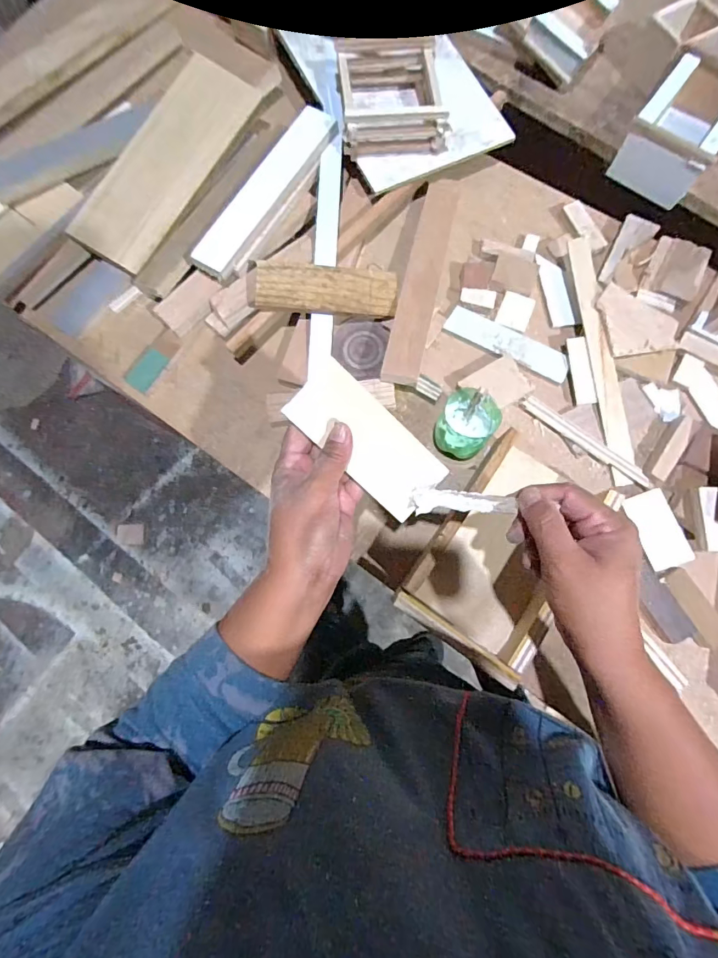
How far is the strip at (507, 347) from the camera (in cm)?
49.7
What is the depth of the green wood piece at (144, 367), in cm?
51.2
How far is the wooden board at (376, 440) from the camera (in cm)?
33.6
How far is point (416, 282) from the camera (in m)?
0.49
